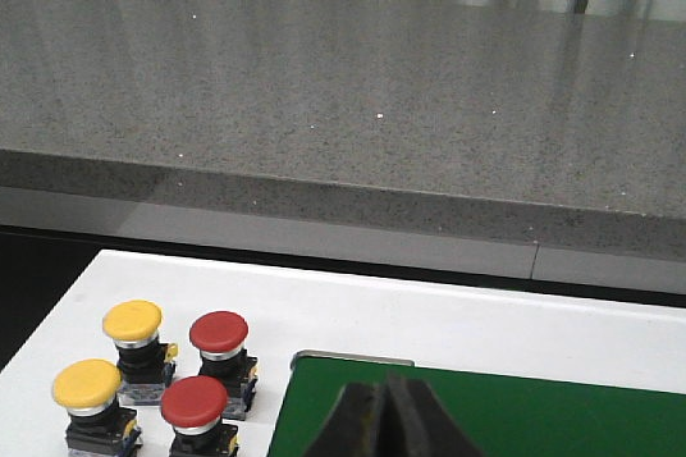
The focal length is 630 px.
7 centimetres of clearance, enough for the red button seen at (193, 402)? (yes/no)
Yes
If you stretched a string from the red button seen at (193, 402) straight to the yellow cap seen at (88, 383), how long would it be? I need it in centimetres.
6.5 centimetres
